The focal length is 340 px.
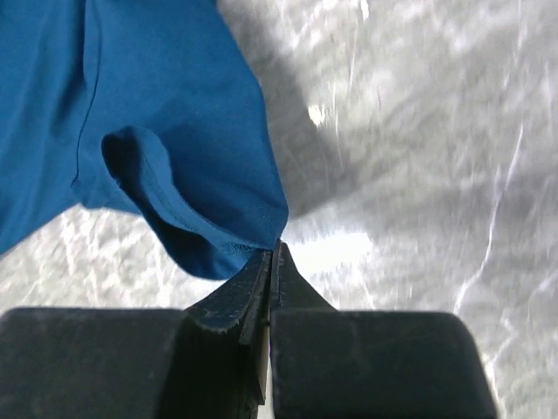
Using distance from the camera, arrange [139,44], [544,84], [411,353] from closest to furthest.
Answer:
[411,353] < [544,84] < [139,44]

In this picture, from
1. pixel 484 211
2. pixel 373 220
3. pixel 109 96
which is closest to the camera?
pixel 484 211

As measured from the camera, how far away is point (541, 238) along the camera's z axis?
174mm

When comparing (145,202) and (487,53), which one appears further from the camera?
(145,202)

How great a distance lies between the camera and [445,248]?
0.630ft

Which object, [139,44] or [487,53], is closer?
[487,53]

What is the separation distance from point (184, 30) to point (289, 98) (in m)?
0.081

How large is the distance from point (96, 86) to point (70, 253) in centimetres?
15.5

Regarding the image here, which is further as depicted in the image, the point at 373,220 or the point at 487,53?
the point at 373,220

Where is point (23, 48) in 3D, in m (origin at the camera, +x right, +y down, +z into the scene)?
(-0.212, -0.128, 0.273)

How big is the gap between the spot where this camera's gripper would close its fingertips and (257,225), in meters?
0.051

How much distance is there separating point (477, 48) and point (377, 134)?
6.2 centimetres

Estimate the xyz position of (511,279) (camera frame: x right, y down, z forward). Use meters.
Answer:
(0.122, 0.039, 0.183)

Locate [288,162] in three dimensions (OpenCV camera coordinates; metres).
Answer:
(0.001, -0.028, 0.215)

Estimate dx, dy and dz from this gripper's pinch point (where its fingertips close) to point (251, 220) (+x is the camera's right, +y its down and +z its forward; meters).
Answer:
(-0.015, -0.011, 0.052)

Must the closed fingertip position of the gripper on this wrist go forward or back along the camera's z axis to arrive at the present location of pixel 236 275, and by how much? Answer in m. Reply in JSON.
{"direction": "back", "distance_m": 0.045}

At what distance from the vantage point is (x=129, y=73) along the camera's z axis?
0.782 ft

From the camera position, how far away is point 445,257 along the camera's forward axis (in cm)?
19.3

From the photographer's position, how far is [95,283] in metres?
0.309

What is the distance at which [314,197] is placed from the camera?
0.214 m

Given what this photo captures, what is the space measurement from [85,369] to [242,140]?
0.190 meters

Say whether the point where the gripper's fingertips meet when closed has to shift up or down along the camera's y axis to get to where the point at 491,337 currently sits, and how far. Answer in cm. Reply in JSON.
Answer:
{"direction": "down", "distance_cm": 5.5}

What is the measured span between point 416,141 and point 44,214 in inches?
12.55

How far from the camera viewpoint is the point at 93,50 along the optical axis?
0.248 meters

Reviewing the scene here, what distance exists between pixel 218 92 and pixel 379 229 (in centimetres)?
13.1

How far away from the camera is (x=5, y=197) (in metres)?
0.319

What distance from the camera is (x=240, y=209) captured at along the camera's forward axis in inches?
8.08
